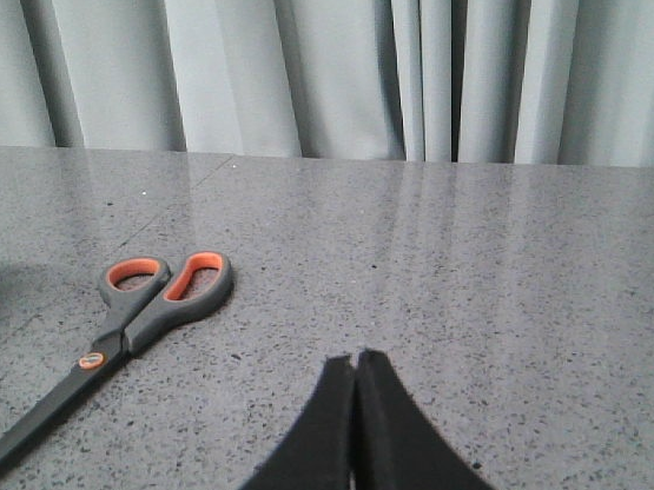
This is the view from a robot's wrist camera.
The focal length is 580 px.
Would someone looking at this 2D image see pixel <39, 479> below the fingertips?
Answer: Yes.
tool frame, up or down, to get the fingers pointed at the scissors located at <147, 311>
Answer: Move down.
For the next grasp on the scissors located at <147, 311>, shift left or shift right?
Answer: I'm going with left.
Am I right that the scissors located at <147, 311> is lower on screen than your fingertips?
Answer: No.
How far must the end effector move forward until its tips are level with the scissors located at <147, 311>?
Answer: Approx. 17.6cm.
